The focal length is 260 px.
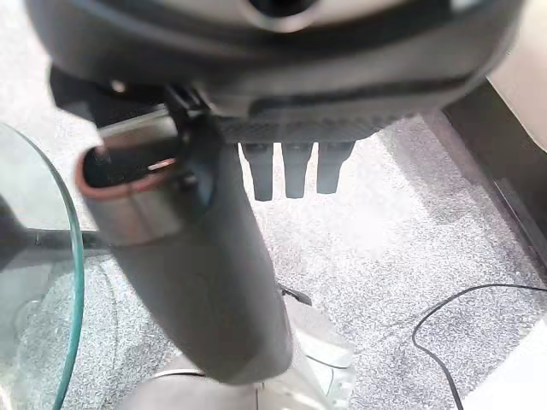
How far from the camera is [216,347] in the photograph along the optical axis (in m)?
0.08

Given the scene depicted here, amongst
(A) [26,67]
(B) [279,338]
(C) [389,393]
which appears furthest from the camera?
(A) [26,67]

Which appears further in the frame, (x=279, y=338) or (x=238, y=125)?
(x=279, y=338)

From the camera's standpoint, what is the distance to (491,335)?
54.7 centimetres

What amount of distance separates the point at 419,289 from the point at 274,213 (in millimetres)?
355

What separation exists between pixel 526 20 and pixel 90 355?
3.117 feet

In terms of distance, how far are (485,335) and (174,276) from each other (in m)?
0.73

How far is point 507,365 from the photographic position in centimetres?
54.3

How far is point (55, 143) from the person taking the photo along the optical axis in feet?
2.10

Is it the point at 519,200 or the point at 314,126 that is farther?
the point at 519,200

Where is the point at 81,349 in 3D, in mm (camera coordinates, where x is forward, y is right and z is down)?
(541, -404, 287)

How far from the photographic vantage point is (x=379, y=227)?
57.7 centimetres

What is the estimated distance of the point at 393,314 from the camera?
551 millimetres

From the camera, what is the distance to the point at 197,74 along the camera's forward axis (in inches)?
1.80

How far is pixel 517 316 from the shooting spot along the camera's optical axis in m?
0.55

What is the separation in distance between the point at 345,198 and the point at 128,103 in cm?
57.3

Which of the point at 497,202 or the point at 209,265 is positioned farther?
the point at 497,202

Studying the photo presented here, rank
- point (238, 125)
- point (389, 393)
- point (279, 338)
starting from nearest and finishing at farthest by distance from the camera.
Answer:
point (238, 125) < point (279, 338) < point (389, 393)

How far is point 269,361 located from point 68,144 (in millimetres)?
776

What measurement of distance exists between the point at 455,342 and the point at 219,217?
0.69 m

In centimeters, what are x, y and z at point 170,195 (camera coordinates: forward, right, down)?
(5.2, -2.1, -0.4)

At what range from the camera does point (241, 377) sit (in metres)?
0.10

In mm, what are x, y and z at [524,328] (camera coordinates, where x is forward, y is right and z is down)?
(550, 552, 250)
